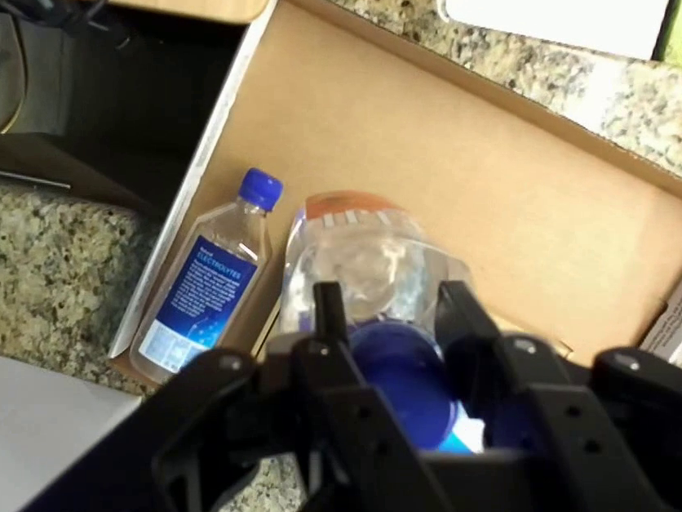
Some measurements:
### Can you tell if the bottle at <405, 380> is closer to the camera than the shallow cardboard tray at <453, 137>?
yes

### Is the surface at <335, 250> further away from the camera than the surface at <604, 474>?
yes

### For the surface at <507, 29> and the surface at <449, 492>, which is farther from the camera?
surface at <507, 29>

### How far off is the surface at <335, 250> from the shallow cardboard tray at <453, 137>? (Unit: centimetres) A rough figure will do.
32

